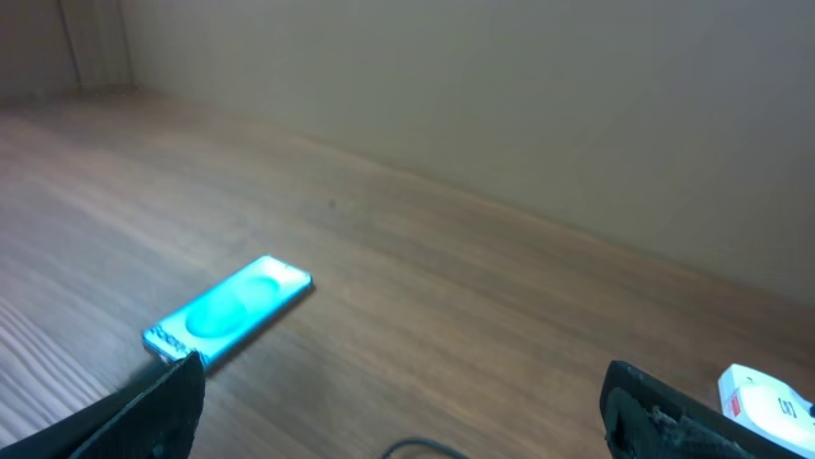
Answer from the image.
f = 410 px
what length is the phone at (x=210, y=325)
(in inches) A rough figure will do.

About 6 in, I think.

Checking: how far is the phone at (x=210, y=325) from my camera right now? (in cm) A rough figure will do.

About 35 cm from the camera.

